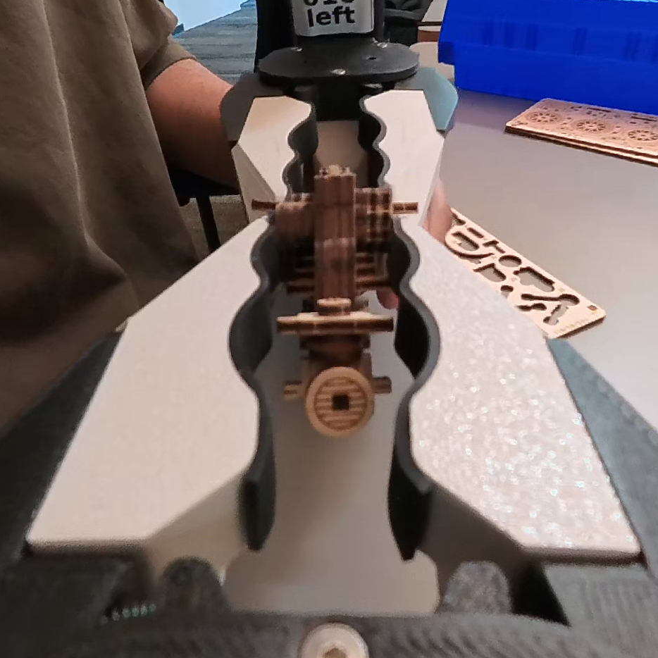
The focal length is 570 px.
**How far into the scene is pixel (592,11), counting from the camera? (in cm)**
47.1 centimetres

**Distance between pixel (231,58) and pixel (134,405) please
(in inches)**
147.8 inches

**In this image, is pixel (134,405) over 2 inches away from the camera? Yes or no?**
yes

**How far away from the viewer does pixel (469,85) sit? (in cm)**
59.9 centimetres

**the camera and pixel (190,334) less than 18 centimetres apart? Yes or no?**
yes

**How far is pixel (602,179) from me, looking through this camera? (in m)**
0.424 metres

